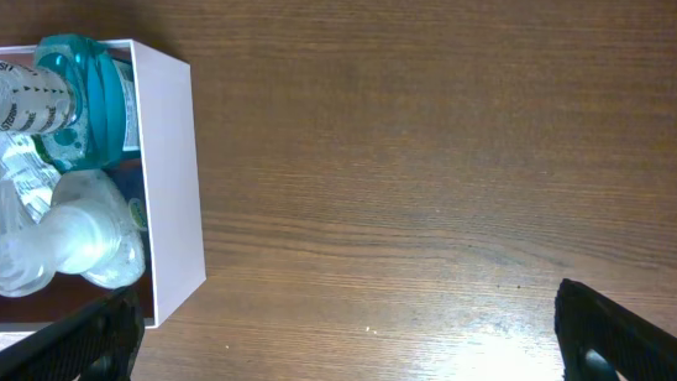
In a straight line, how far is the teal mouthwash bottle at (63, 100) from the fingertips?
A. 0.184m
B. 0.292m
A.
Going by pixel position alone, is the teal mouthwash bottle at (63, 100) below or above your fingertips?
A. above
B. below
A.
